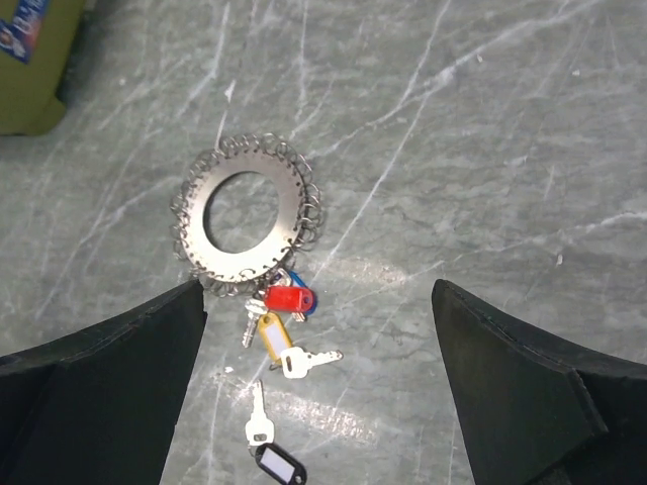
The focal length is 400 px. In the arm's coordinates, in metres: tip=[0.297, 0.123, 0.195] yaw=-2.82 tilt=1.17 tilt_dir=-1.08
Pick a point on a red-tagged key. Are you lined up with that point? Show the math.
Red-tagged key: at (288, 298)
Where the gripper would land, going straight down: (412, 320)
Offset right in the picture: about -0.105 m
Offset up in the picture: about 0.020 m
Picture right, in the arm's axes = (cos(yaw), sin(yaw)) = (cos(-2.82), sin(-2.82)) = (-0.949, -0.316)
Picture up, in the arm's axes = (-sin(yaw), cos(yaw)) = (0.316, -0.949)
Move = offset right * picture right + offset up * picture up = -0.105 * (-0.949, -0.316) + 0.020 * (0.316, -0.949) = (0.106, 0.014) m
Target = tip + move = (0.297, 0.123) + (0.106, 0.014) = (0.403, 0.137) m
Length of the move = sqrt(0.106^2 + 0.014^2) = 0.107 m
Lined up (within 0.02 m)? 0.107 >= 0.02, so no
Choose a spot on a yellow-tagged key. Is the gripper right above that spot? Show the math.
Yellow-tagged key: at (271, 333)
Where the gripper would land, going straight down: (412, 320)
Offset right in the picture: about -0.124 m
Offset up in the picture: about -0.009 m
Picture right, in the arm's axes = (cos(yaw), sin(yaw)) = (cos(-2.82), sin(-2.82)) = (-0.949, -0.316)
Picture up, in the arm's axes = (-sin(yaw), cos(yaw)) = (0.316, -0.949)
Move = offset right * picture right + offset up * picture up = -0.124 * (-0.949, -0.316) + (-0.009) * (0.316, -0.949) = (0.115, 0.048) m
Target = tip + move = (0.297, 0.123) + (0.115, 0.048) = (0.412, 0.171) m
Length of the move = sqrt(0.115^2 + 0.048^2) = 0.125 m
Lined up (within 0.02 m)? 0.125 >= 0.02, so no
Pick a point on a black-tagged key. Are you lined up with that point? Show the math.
Black-tagged key: at (278, 465)
Where the gripper would land, going straight down: (412, 320)
Offset right in the picture: about -0.114 m
Offset up in the picture: about -0.116 m
Picture right, in the arm's axes = (cos(yaw), sin(yaw)) = (cos(-2.82), sin(-2.82)) = (-0.949, -0.316)
Picture up, in the arm's axes = (-sin(yaw), cos(yaw)) = (0.316, -0.949)
Move = offset right * picture right + offset up * picture up = -0.114 * (-0.949, -0.316) + (-0.116) * (0.316, -0.949) = (0.072, 0.146) m
Target = tip + move = (0.297, 0.123) + (0.072, 0.146) = (0.369, 0.269) m
Length of the move = sqrt(0.072^2 + 0.146^2) = 0.163 m
Lined up (within 0.02 m)? 0.163 >= 0.02, so no
